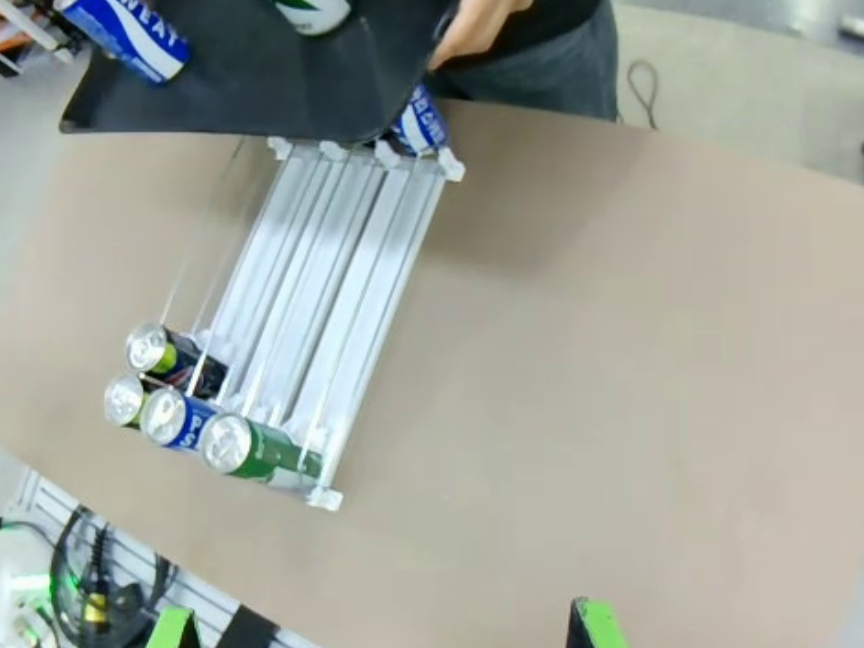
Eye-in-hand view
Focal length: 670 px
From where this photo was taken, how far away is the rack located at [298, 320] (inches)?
Around 27.5 inches.
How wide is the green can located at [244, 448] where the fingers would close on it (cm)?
I'd say 4.6 centimetres.
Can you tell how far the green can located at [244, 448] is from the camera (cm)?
About 52.9 centimetres.
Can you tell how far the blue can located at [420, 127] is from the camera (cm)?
About 64.8 centimetres from the camera.
